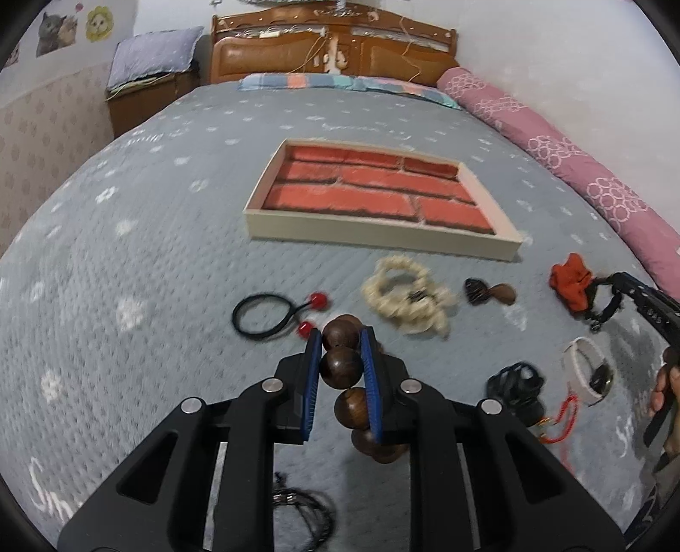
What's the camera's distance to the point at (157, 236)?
Maybe 26.3cm.

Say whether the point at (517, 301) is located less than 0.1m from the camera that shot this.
no

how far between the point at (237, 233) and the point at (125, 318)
Close to 15.5cm.

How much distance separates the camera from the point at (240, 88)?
The depth is 106.7cm.

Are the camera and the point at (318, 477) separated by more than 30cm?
no

